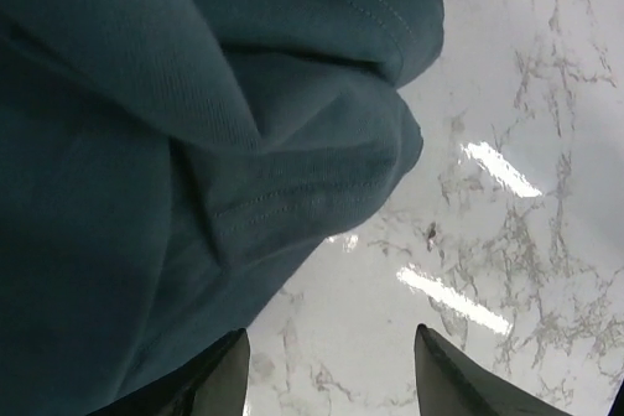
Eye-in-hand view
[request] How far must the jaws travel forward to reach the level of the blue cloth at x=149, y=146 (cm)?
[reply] 2.8 centimetres
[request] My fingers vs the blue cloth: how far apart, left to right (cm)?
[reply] 4.7 centimetres left
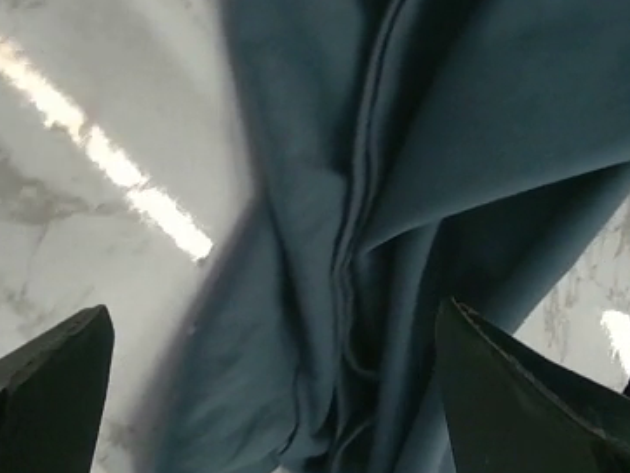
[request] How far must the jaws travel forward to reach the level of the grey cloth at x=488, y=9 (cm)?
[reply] 11.9 centimetres
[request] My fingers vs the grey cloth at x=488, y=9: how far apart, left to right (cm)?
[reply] 7.2 centimetres right
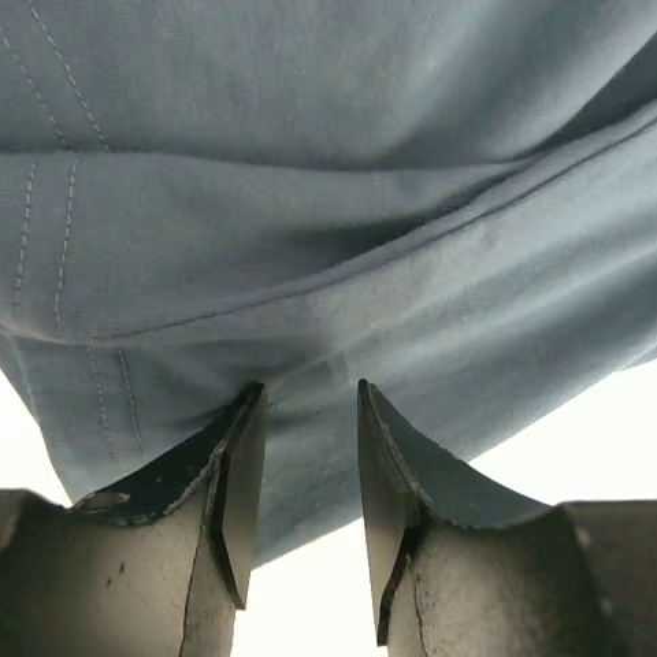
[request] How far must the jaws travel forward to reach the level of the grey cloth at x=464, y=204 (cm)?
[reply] 1.4 centimetres
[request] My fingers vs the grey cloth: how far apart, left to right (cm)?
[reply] 3.5 centimetres right
